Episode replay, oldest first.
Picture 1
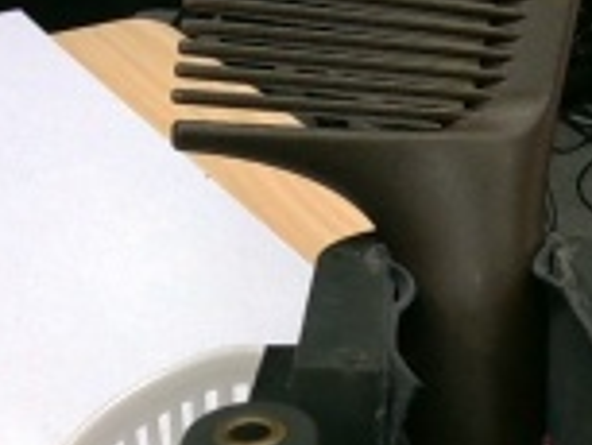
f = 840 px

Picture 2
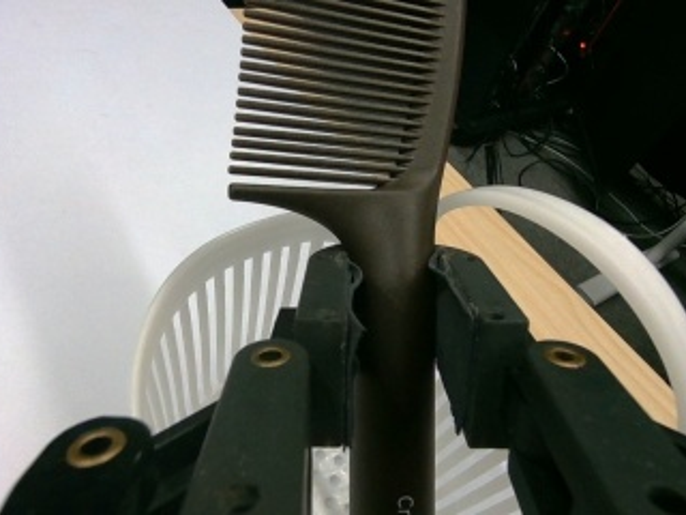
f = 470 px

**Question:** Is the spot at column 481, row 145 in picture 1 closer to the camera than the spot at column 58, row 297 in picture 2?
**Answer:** yep

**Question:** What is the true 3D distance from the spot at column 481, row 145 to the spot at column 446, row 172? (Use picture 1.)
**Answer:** around 0.2 in

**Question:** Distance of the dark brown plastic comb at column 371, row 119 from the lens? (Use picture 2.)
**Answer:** around 3.5 in

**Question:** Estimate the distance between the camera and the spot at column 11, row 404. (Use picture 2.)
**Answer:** around 7.0 in

